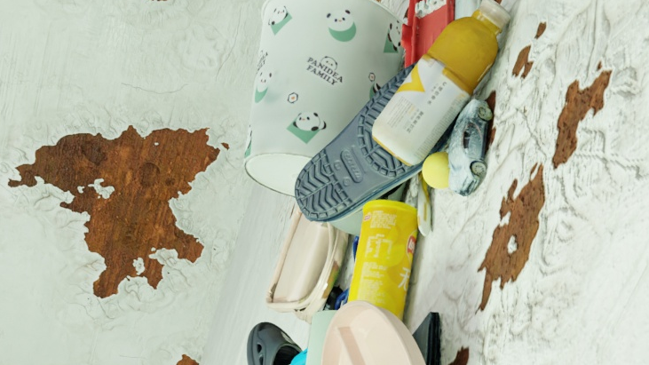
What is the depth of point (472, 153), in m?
0.830
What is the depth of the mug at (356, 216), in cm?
110.1
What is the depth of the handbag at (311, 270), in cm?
126.4
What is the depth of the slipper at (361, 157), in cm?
98.8
